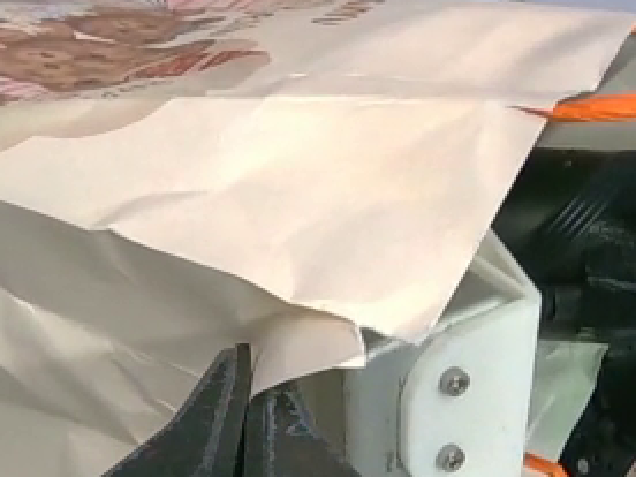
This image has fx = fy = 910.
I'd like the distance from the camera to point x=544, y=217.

23.8 cm.

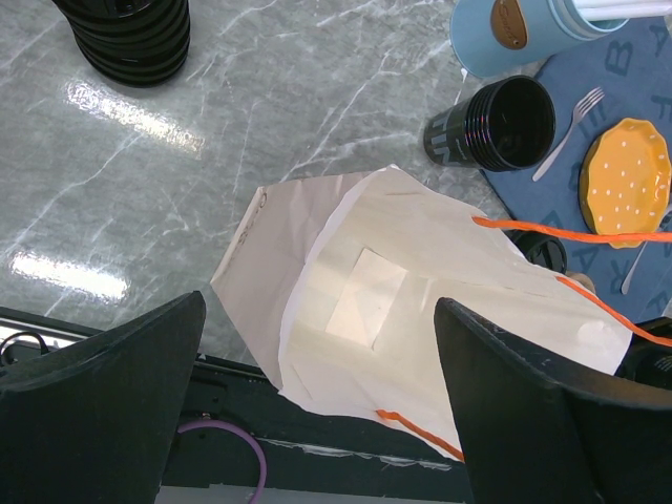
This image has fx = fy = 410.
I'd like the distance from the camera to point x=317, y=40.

43.4 cm.

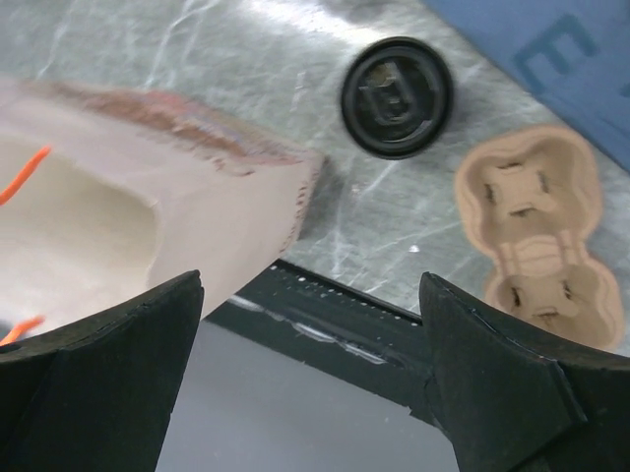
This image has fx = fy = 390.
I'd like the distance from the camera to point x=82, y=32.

46.4 cm.

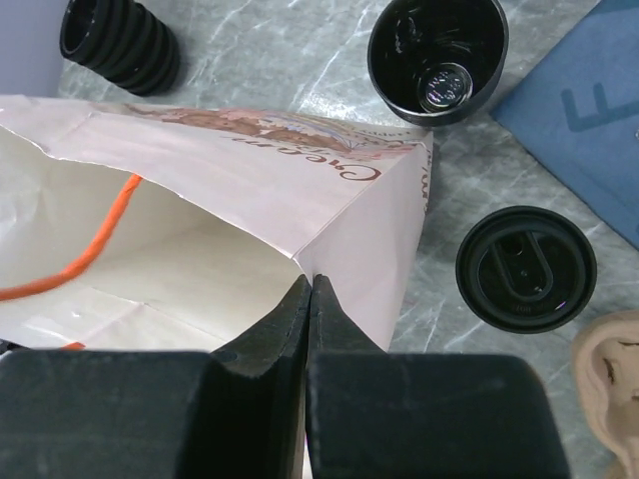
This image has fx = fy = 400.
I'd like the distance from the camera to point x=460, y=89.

31.7 cm.

